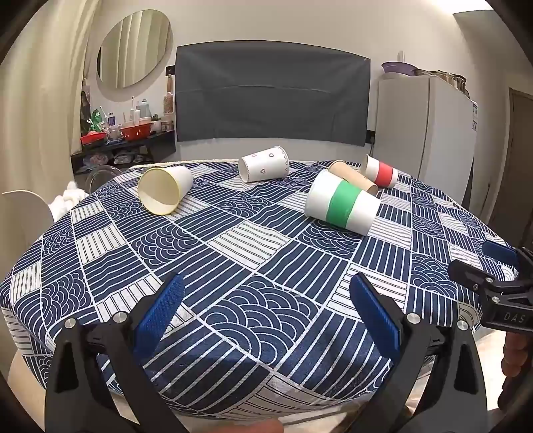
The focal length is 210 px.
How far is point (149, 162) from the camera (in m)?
0.867
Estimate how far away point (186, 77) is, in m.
0.906
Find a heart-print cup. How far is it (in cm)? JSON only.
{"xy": [264, 164], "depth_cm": 39.9}
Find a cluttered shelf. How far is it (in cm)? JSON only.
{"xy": [127, 133], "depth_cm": 74.3}
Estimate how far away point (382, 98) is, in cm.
96.6
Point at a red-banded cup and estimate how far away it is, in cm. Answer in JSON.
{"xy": [380, 171], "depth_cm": 42.4}
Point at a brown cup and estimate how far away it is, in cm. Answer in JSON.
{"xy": [353, 177], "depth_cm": 32.4}
